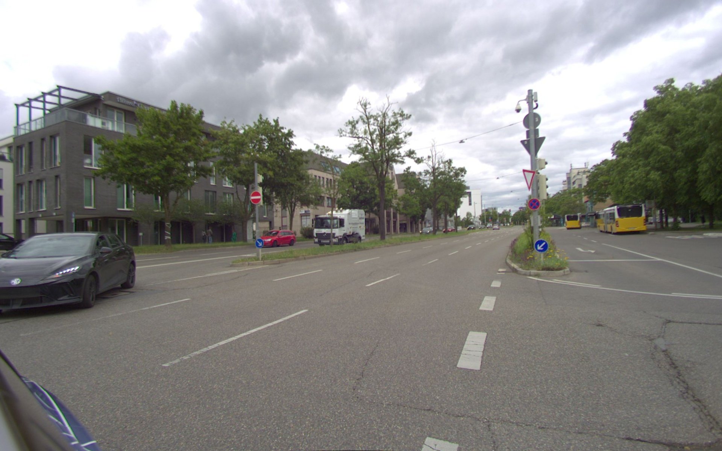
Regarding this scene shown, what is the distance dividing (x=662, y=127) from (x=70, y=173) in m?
55.5

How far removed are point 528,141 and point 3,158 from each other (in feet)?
171

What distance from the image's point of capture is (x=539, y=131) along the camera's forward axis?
1348 cm

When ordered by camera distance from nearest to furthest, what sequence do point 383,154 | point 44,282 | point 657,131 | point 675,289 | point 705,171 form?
point 44,282 < point 675,289 < point 383,154 < point 705,171 < point 657,131

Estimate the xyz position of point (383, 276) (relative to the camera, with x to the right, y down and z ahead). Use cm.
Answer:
(88, 159, 1163)

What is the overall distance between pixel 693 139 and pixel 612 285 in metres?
38.8

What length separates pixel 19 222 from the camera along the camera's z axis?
35286 millimetres

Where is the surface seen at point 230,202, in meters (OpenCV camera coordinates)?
(-14.71, -2.46, 44.15)

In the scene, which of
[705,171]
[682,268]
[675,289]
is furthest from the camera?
[705,171]

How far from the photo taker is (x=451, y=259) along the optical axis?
59.8 ft

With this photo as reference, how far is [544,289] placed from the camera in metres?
8.90

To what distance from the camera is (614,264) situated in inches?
554

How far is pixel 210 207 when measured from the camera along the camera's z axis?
39051 mm

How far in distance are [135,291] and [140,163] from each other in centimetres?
2150

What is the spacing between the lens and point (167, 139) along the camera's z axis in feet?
82.6

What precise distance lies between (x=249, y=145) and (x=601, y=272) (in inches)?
1149

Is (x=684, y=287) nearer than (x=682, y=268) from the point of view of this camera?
Yes

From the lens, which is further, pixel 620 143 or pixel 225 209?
pixel 620 143

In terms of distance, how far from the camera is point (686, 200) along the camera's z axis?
3583 cm

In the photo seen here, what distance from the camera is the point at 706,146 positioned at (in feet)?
114

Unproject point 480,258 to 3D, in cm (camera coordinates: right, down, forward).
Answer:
(620, 168, 1869)

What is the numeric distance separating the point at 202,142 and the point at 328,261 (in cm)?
1669

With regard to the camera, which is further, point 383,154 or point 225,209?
point 225,209
